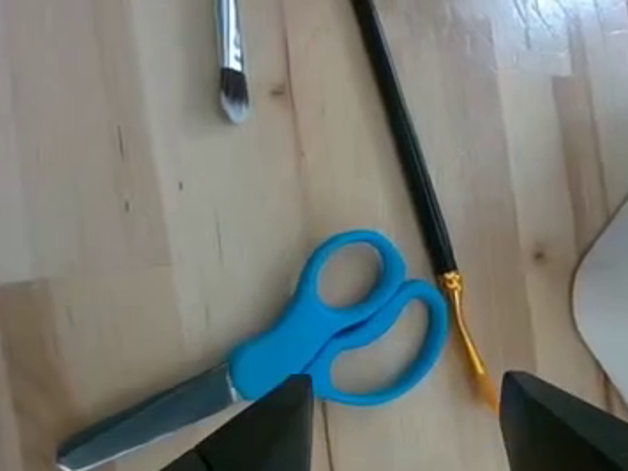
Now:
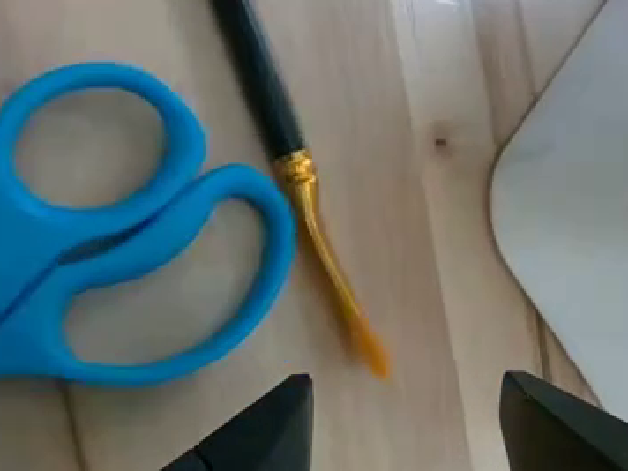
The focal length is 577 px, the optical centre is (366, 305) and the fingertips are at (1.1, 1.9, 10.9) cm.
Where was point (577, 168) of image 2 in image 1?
out of view
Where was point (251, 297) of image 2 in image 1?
[420, 359]
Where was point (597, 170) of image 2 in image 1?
out of view
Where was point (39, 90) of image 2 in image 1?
[328, 249]
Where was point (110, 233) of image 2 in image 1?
[356, 322]
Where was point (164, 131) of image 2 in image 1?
[382, 262]
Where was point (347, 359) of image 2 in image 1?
[472, 398]
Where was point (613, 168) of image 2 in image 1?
out of view
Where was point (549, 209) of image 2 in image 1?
[613, 307]
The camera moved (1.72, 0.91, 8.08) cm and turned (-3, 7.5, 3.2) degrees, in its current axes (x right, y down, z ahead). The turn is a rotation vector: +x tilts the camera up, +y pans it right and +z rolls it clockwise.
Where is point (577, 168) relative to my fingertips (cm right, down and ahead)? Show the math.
Same point in image 1: out of view, so can't triangulate
Estimated depth ≈ 13.9 cm
Right of the camera = (x - centre x) · depth / focal length = (577 - 366) · 13.9 / 577 = 5.1 cm
Down from the camera = (y - centre y) · depth / focal length = (168 - 305) · 13.9 / 577 = -3.3 cm
From the fingertips = (right, down, depth) - fingertips = (5.1, -3.3, 13.9) - (1.1, 1.9, 10.9) = (4.0, -5.2, 3.0) cm
Is that point where the fingertips would close? no
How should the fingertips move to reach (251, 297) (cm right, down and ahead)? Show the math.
Same point in image 1: (420, 359)
Lens distortion: small
Corrected for the turn = (420, 359) rotated by (3, -7.5, -3.2) degrees = (346, 327)
Disparity in x = 346 - 251 = 95 px
Pixels from centre = 346 - 366 = -20 px
Depth = (focal length · move right - pixels from centre · move ahead) / disparity = (577 · 1.72 - (-20) · 8.08) / 95 = (992.44 - (-161.6)) / 95 = 1154.04 / 95 = 12.1 cm
Right of the camera = (x - centre x) · depth / focal length = (251 - 366) · 12.1 / 577 = -2.4 cm
Down from the camera = (y - centre y) · depth / focal length = (297 - 305) · 12.1 / 577 = -0.2 cm
From the fingertips = (right, down, depth) - fingertips = (-2.4, -0.2, 12.1) - (1.1, 1.9, 10.9) = (-3.5, -2.1, 1.2) cm
Is that point where the fingertips would close? no
